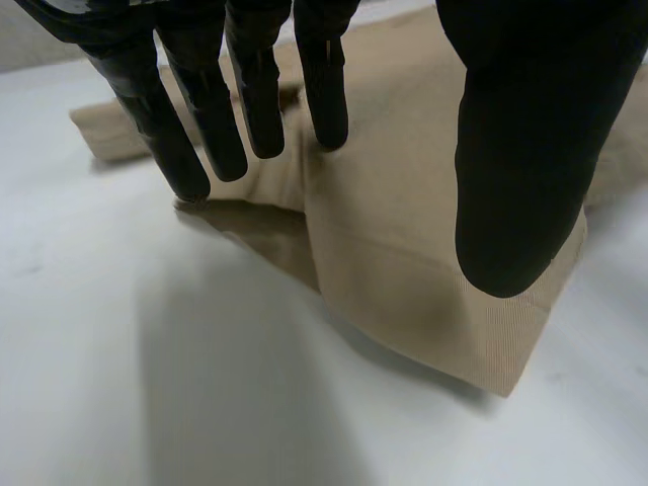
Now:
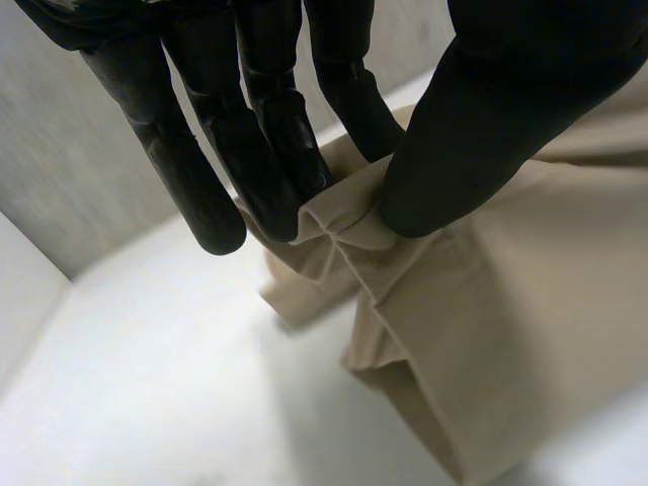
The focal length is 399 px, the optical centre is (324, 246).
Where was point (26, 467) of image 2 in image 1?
out of view
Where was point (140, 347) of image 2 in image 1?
out of view
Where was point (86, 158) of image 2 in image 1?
out of view
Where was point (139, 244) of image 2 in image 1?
out of view
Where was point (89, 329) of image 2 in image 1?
out of view
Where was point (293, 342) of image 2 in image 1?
[96, 182]
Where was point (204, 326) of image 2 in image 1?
[14, 161]
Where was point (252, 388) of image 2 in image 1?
[41, 209]
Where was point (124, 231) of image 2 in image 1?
out of view
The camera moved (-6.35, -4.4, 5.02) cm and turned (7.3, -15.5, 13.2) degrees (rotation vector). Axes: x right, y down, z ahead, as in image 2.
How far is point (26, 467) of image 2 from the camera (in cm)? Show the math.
Match in image 1: out of view, so can't triangulate
Depth by eye ≈ 30.0 cm
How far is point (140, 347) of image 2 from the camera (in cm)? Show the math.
Match in image 1: out of view, so can't triangulate
Depth by eye ≈ 36.6 cm
